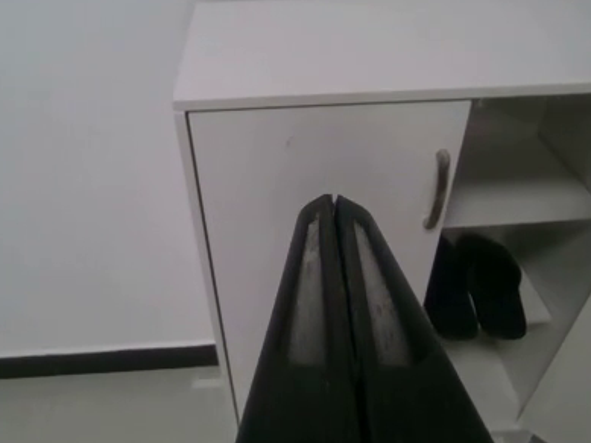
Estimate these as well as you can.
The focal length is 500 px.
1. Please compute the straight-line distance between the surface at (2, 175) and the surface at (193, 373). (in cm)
Close to 56.5 centimetres.
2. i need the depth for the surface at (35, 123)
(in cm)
Depth: 72.3 centimetres.
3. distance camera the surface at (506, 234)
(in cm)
Around 90.6 centimetres.
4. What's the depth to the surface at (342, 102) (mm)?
The depth is 424 millimetres.
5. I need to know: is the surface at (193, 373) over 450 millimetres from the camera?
Yes.
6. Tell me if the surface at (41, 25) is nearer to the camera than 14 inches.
No.
